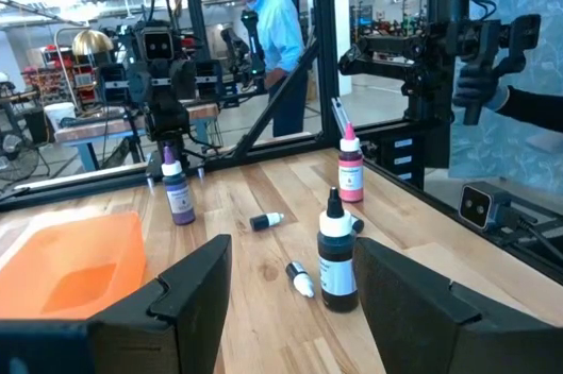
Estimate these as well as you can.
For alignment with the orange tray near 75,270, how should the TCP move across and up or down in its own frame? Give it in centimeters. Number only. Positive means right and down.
[-26, 19]

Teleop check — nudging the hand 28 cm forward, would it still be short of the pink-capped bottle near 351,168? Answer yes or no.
Yes

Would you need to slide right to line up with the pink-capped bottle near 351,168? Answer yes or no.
Yes

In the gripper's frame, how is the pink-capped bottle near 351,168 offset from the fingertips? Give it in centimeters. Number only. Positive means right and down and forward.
[11, 8, 40]

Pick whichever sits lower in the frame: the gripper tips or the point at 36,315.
The point at 36,315

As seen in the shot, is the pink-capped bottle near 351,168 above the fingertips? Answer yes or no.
Yes

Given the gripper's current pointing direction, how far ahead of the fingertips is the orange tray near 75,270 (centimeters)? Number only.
29

